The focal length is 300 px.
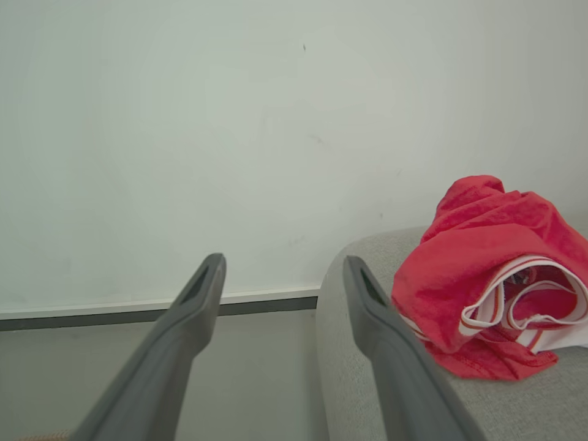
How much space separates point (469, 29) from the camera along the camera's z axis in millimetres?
532

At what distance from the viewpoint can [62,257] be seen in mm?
687

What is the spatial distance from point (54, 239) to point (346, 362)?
722 millimetres

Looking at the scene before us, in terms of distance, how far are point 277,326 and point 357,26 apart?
65.0cm

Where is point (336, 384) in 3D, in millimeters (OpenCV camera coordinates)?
(45, 176, 307)

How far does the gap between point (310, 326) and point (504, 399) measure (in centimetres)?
55.9

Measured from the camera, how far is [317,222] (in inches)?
26.70

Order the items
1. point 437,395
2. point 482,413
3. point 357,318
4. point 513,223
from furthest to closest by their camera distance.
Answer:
point 513,223
point 482,413
point 357,318
point 437,395

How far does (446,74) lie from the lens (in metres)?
0.56

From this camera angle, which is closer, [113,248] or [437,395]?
[437,395]

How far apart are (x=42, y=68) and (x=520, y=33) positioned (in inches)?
33.47

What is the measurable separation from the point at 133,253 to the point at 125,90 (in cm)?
35.3

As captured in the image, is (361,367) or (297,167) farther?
(297,167)

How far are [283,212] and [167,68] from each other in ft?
1.14

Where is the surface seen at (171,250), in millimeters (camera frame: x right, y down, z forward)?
(-290, 70, 692)

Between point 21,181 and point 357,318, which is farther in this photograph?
point 21,181

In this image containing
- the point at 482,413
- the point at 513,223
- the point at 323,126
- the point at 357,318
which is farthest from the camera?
the point at 323,126

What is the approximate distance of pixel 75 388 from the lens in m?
0.60

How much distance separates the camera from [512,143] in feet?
2.03

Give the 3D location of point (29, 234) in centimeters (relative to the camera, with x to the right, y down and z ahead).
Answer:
(-61.4, 3.1, 65.9)

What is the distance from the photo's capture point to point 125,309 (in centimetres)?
74.6

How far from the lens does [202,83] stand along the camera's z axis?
553 millimetres

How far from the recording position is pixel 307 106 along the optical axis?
57.6 cm
